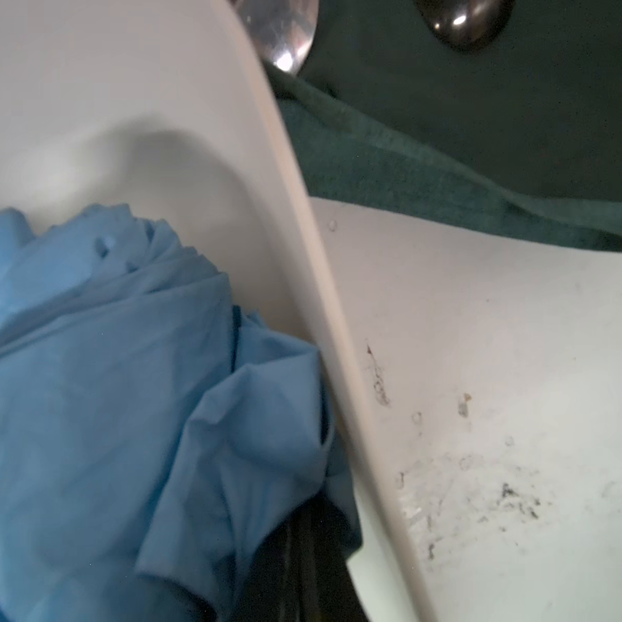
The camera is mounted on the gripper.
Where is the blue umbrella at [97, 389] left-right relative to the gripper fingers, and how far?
left by 3.6cm
